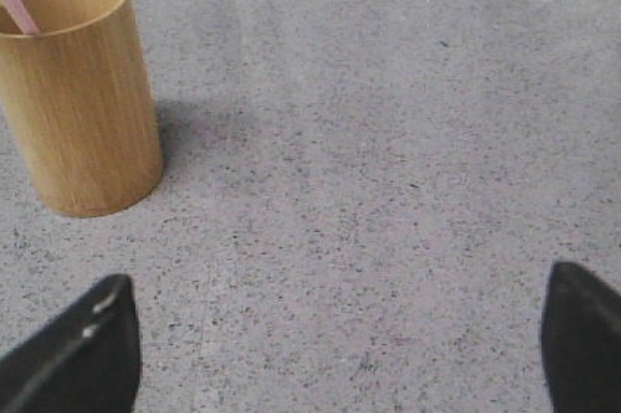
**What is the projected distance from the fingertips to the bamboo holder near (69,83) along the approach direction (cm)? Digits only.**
26.4

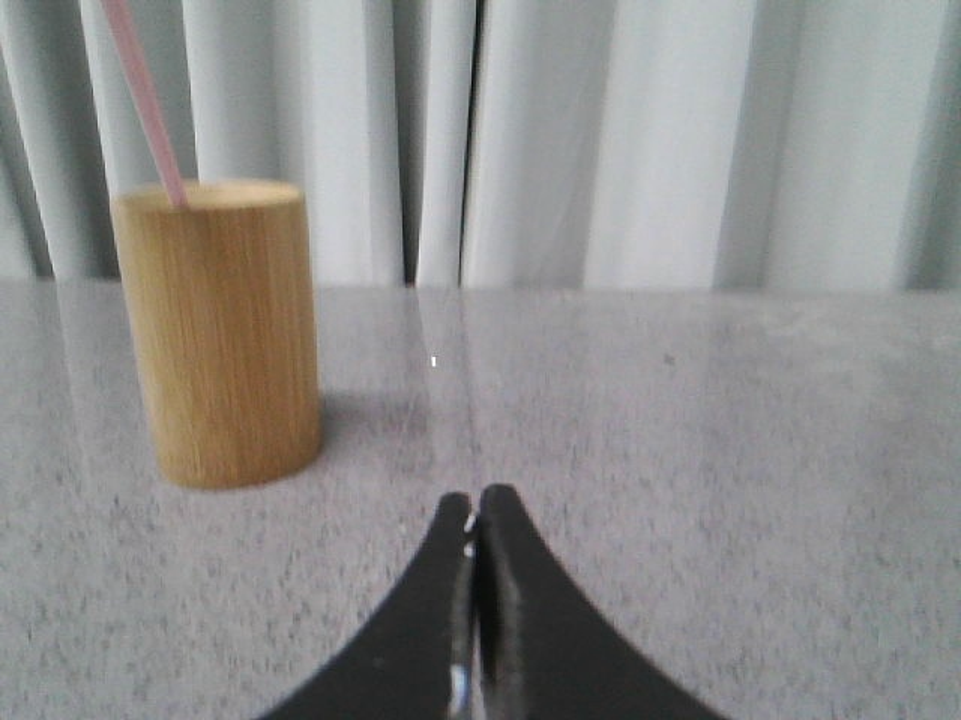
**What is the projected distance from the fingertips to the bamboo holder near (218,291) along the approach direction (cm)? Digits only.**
20.1

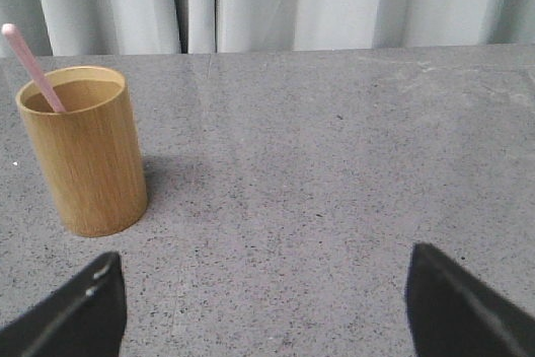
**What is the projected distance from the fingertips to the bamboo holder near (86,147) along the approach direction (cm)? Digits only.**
26.3

